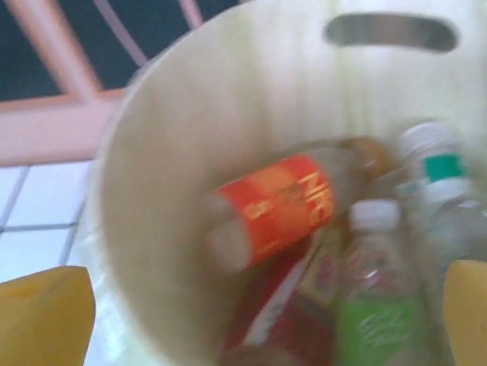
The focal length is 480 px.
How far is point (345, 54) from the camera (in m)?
0.346
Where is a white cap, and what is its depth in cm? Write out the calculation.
Position in the image: (375, 213)
Edges: (350, 215), (399, 215)
Size in pixels = 399 - 350 = 49 px
True size ≈ 3.4 cm
Distance from the camera = focal length · true size / size in pixels = 480 · 3.4 / 49 = 33.3 cm
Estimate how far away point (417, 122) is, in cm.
36.3
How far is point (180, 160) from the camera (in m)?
0.308
